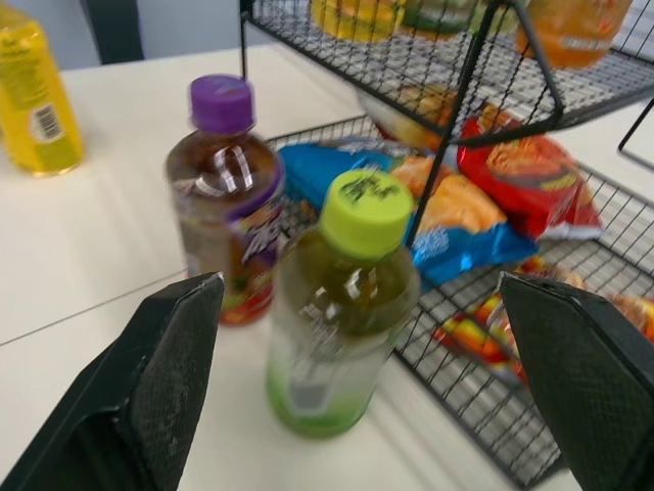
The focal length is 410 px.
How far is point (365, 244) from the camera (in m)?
0.14
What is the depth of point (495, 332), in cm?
26.1
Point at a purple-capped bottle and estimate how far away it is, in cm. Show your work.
Location: (226, 176)
Edge pixels: (176, 210), (282, 187)
Size in the image = √((282 - 176)² + (210 - 187)²) = 108 px
Real size ≈ 5.7 cm
Depth = focal length × real size / size in the image = 410 × 5.7 / 108 = 21.6 cm
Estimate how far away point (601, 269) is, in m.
0.36
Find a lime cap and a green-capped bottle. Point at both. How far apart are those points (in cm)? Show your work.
Lime cap: at (369, 205), depth ≈ 13.7 cm
Green-capped bottle: at (348, 281), depth ≈ 15.1 cm
Offset across the image ≈ 2.8 cm
Depth offset = 15.1 - 13.7 = 1.4 cm
Distance = √(offset across the image² + depth offset²) = √(2.8² + 1.4²) = 3.1 cm
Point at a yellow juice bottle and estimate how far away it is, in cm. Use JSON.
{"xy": [42, 140], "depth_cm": 34.1}
